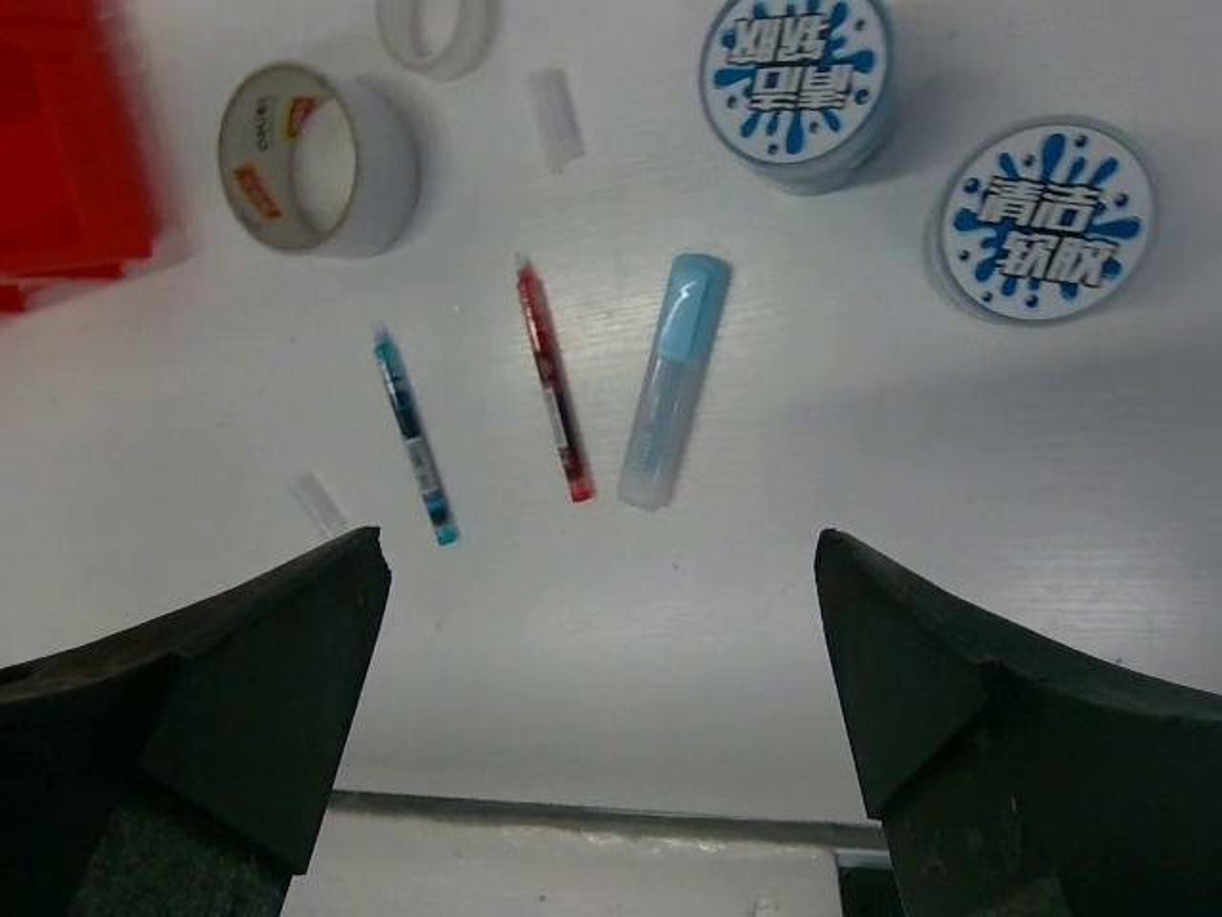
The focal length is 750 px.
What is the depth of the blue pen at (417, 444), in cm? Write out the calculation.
True size ≈ 12.1 cm
Endpoints: (378, 327), (450, 542)
Size in the image = √((450 − 378)² + (542 − 327)²) = 227 px
Distance = focal length × true size / size in the image = 750 × 12.1 / 227 = 40.0 cm
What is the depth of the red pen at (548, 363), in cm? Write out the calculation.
True size ≈ 12.2 cm
Endpoints: (522, 256), (583, 501)
Size in the image = √((583 − 522)² + (501 − 256)²) = 252 px
Distance = focal length × true size / size in the image = 750 × 12.2 / 252 = 36.3 cm
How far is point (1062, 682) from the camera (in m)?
0.074
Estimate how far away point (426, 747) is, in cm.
44.2
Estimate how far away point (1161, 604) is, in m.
0.301
